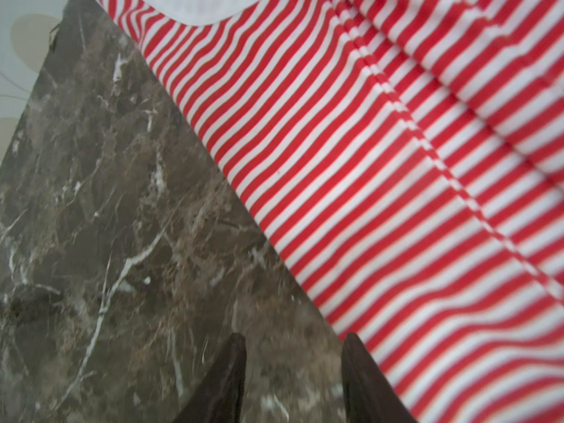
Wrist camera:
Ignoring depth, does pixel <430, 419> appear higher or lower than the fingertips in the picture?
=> Lower.
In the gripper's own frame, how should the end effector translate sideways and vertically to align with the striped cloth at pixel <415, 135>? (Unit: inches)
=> 2.1 in right and 2.7 in up.
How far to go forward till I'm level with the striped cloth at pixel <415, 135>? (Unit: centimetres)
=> Around 4.3 cm.
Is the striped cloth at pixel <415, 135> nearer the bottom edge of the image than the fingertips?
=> No.
